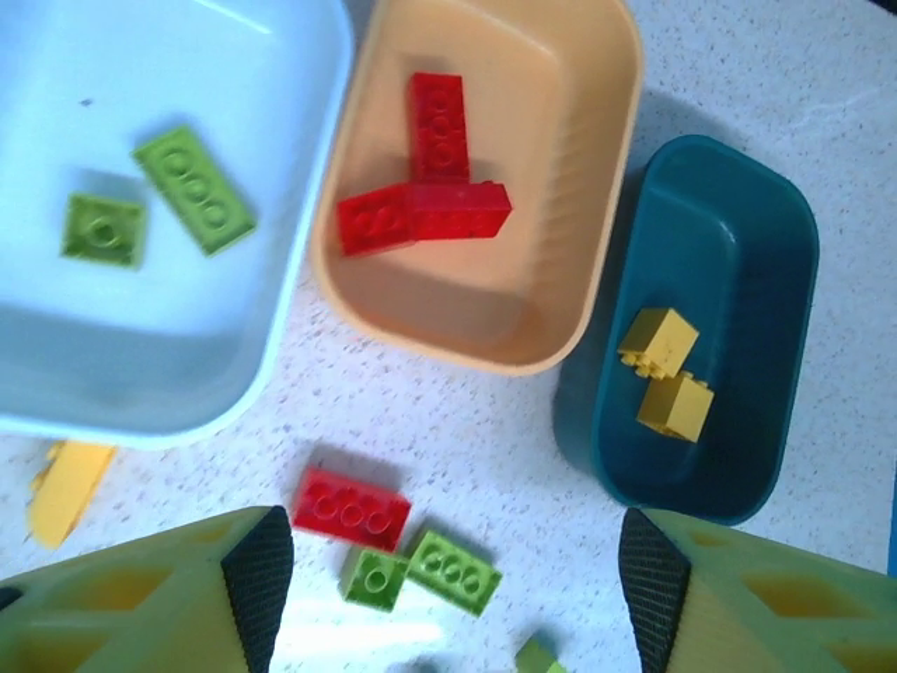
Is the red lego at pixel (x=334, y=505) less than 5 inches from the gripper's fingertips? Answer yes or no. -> no
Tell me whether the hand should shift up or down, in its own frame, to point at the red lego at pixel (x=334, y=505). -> In the gripper's own frame, pointing straight at the red lego at pixel (x=334, y=505) requires the gripper to move down.
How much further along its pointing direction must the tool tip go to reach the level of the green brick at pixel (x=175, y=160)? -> Looks like 23 centimeters.
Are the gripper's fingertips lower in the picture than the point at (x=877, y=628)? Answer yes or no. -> No.
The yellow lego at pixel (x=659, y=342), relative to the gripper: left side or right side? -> Right, no doubt.
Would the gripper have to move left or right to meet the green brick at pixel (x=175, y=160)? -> Looks like left.
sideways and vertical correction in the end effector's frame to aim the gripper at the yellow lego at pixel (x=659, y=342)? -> Shift 14 centimeters to the right and 10 centimeters down.
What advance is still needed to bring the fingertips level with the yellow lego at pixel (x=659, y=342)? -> About 27 centimeters, forward only.
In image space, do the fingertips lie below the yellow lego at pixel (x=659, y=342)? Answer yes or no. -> Yes.
